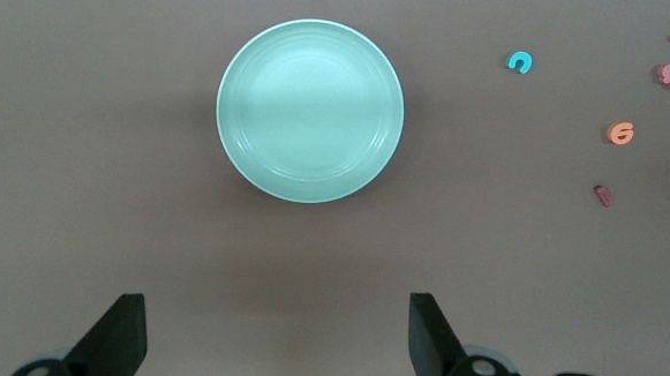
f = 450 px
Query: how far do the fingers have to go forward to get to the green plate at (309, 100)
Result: around 332 mm
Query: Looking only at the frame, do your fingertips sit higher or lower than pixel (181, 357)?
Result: higher
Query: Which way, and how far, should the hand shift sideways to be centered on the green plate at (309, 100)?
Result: 13 mm to the right
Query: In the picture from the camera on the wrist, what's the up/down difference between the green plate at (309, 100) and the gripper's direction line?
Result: 70 mm up
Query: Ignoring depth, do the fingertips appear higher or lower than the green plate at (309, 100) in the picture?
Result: lower
